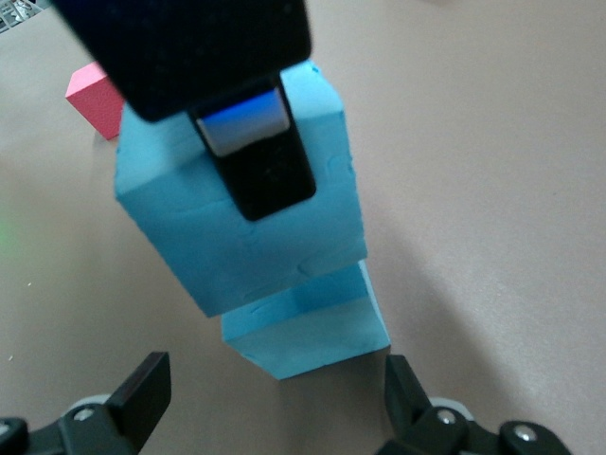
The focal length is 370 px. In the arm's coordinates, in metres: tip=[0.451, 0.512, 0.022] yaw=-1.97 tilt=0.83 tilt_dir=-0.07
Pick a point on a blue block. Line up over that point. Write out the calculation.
Blue block: at (320, 322)
Where the gripper would land: (307, 382)
Offset right in the picture ~ 0.023 m
Offset up in the picture ~ 0.011 m
Picture right, in the arm's axes = (cos(yaw), sin(yaw)) = (cos(-1.97), sin(-1.97)) = (-0.389, -0.921)
Picture up, in the arm's axes = (-sin(yaw), cos(yaw)) = (0.921, -0.389)
Move = offset right * picture right + offset up * picture up = 0.023 * (-0.389, -0.921) + 0.011 * (0.921, -0.389) = (0.001, -0.025) m
Goal = tip + move = (0.451, 0.512) + (0.001, -0.025) = (0.452, 0.487) m
Length of the move = sqrt(0.001**2 + (-0.025)**2) = 0.025 m
Lined up before moving (within 0.02 m)? 0.025 >= 0.02, so no
